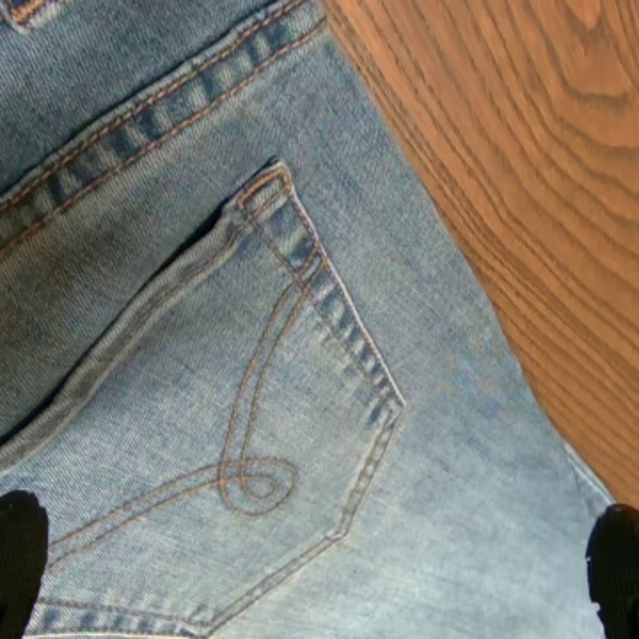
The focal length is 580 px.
> Cropping slivers off the image's upper edge, which object is lost sooner, the back pocket seen at 196,458 or the denim seen at 119,304?
the denim
> Which way should the wrist camera pan, left or right, to push the denim seen at 119,304 out of the image soonest?
right
> Discarding the one that sits lower in the picture, which of the denim seen at 119,304 or the back pocket seen at 196,458 is kept?
the denim
> When listing objects in order starting from the image's right edge, does the denim seen at 119,304 come after or before the gripper?
after
